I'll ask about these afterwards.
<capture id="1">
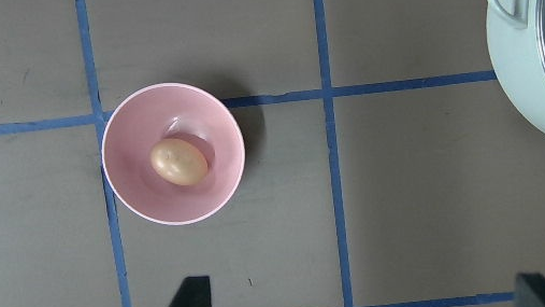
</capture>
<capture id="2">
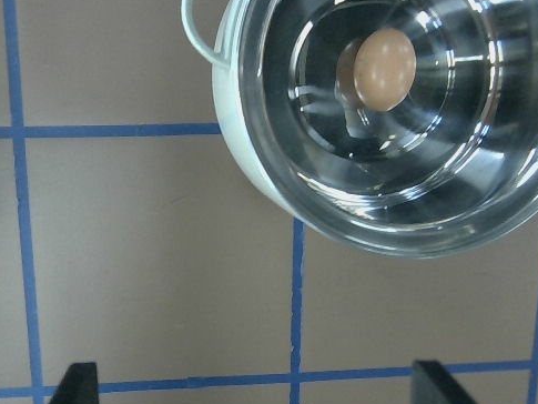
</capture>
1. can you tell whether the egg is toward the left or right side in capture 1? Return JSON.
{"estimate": "left"}
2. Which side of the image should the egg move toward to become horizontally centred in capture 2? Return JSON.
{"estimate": "left"}
